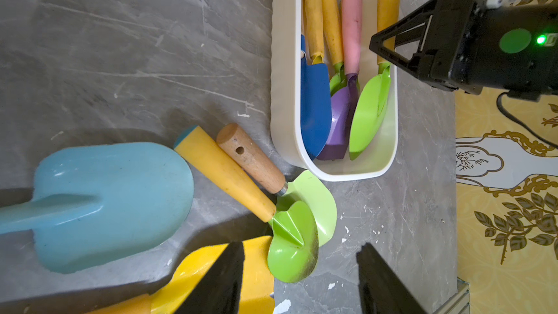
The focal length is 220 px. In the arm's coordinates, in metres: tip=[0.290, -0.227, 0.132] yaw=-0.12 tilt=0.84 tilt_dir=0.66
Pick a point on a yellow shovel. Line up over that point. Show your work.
Yellow shovel: at (256, 263)
Going straight down, the gripper lands at: (208, 202)
Gap right in the image ≈ 0.039 m
Gap up in the image ≈ -0.054 m
Image right, in the arm's axes = (cos(yaw), sin(yaw)) = (cos(-0.12), sin(-0.12)) = (0.993, -0.120)
Image up, in the arm's axes = (-sin(yaw), cos(yaw)) = (0.120, 0.993)
Move = gap right × image right + gap up × image up = 0.039 × (0.993, -0.120) + (-0.054) × (0.120, 0.993) = (0.032, -0.058) m
New position = tip + move = (0.290, -0.227) + (0.032, -0.058) = (0.322, -0.285) m
Distance to move = √(0.032² + (-0.058)²) = 0.066 m
Lined up before the move (within 0.02 m)? 0.066 ≥ 0.02, so no
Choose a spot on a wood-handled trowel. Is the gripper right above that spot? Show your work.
Wood-handled trowel: at (253, 159)
Going straight down, the gripper lands at: (208, 202)
Gap right in the image ≈ 0.027 m
Gap up in the image ≈ 0.036 m
Image right, in the arm's axes = (cos(yaw), sin(yaw)) = (cos(-0.12), sin(-0.12)) = (0.993, -0.120)
Image up, in the arm's axes = (-sin(yaw), cos(yaw)) = (0.120, 0.993)
Move = gap right × image right + gap up × image up = 0.027 × (0.993, -0.120) + 0.036 × (0.120, 0.993) = (0.031, 0.033) m
New position = tip + move = (0.290, -0.227) + (0.031, 0.033) = (0.321, -0.194) m
Distance to move = √(0.031² + 0.033²) = 0.045 m
Lined up (within 0.02 m)? 0.045 ≥ 0.02, so no
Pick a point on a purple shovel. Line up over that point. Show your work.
Purple shovel: at (342, 118)
Going straight down, the gripper lands at: (208, 202)
Gap right in the image ≈ 0.135 m
Gap up in the image ≈ 0.078 m
Image right, in the arm's axes = (cos(yaw), sin(yaw)) = (cos(-0.12), sin(-0.12)) = (0.993, -0.120)
Image up, in the arm's axes = (-sin(yaw), cos(yaw)) = (0.120, 0.993)
Move = gap right × image right + gap up × image up = 0.135 × (0.993, -0.120) + 0.078 × (0.120, 0.993) = (0.143, 0.061) m
New position = tip + move = (0.290, -0.227) + (0.143, 0.061) = (0.433, -0.166) m
Distance to move = √(0.143² + 0.061²) = 0.155 m
Lined up before the move (within 0.02 m)? 0.155 ≥ 0.02, so no
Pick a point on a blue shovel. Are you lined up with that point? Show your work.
Blue shovel: at (314, 105)
Going straight down, the gripper lands at: (208, 202)
Gap right in the image ≈ 0.086 m
Gap up in the image ≈ 0.086 m
Image right, in the arm's axes = (cos(yaw), sin(yaw)) = (cos(-0.12), sin(-0.12)) = (0.993, -0.120)
Image up, in the arm's axes = (-sin(yaw), cos(yaw)) = (0.120, 0.993)
Move = gap right × image right + gap up × image up = 0.086 × (0.993, -0.120) + 0.086 × (0.120, 0.993) = (0.096, 0.075) m
New position = tip + move = (0.290, -0.227) + (0.096, 0.075) = (0.386, -0.152) m
Distance to move = √(0.096² + 0.075²) = 0.122 m
Lined up (within 0.02 m)? 0.122 ≥ 0.02, so no
